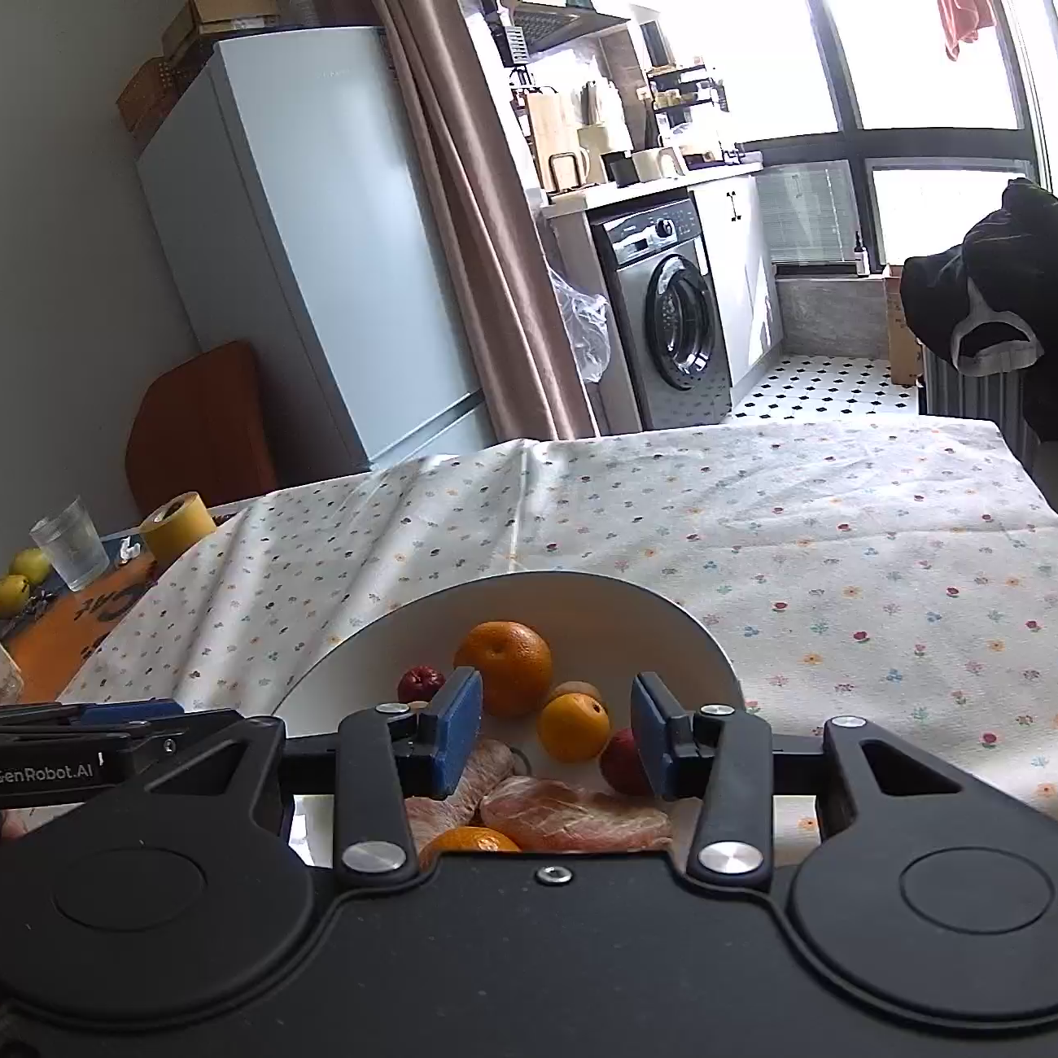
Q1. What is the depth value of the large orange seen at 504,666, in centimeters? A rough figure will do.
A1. 25 cm

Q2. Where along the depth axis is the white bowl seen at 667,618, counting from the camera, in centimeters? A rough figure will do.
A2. 24 cm

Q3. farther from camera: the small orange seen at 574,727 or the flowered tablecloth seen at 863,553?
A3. The flowered tablecloth

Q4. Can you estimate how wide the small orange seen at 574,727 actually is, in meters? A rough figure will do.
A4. 0.03 m

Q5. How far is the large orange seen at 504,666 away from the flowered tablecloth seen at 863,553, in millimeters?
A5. 194 mm

